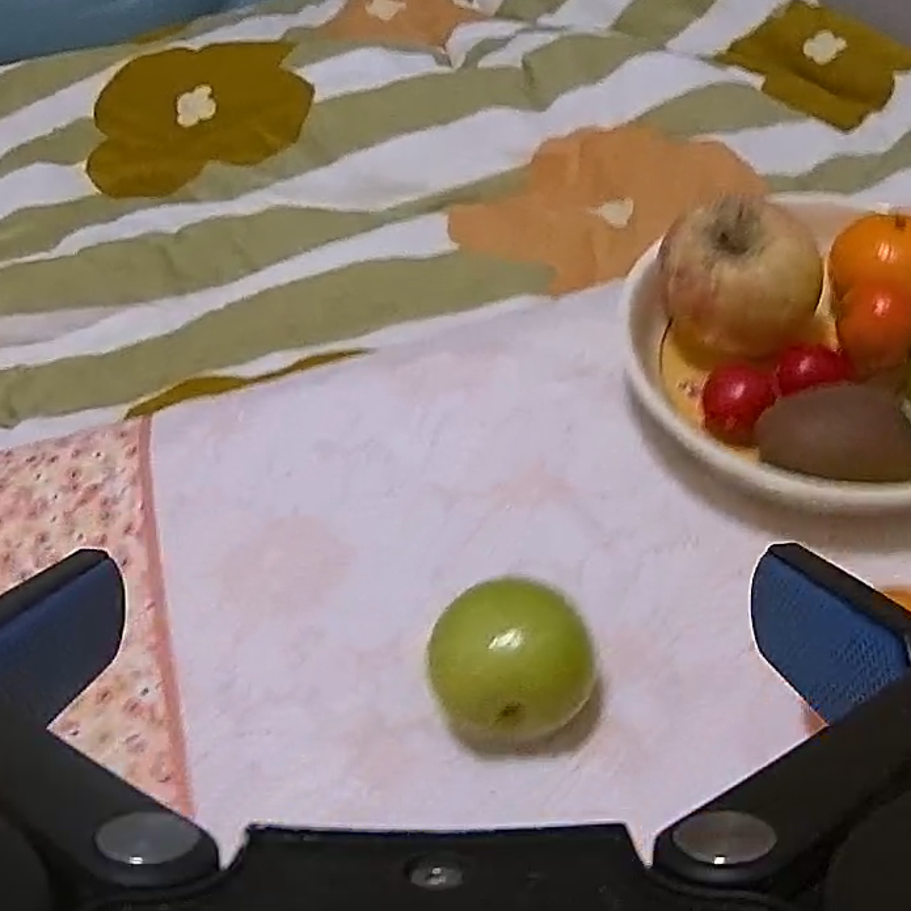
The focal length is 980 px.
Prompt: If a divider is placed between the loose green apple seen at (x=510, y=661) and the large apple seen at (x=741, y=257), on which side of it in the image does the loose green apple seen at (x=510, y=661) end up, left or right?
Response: left

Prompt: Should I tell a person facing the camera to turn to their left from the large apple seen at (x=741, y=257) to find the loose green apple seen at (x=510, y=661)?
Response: no

